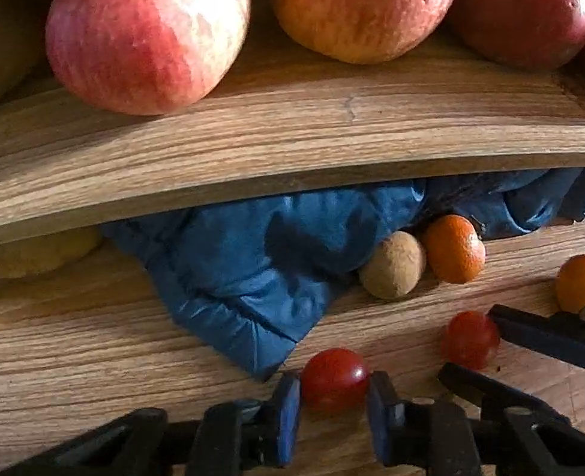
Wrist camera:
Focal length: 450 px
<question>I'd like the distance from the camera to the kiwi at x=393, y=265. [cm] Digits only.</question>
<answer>17.0</answer>
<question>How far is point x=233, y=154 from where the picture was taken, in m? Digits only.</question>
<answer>0.136</answer>
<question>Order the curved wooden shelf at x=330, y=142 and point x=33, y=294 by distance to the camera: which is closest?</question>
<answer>curved wooden shelf at x=330, y=142</answer>
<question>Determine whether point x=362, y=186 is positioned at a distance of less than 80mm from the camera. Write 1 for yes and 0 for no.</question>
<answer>0</answer>
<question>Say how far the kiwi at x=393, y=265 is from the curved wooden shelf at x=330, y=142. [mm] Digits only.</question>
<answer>58</answer>
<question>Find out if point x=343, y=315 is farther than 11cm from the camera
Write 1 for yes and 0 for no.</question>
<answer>1</answer>
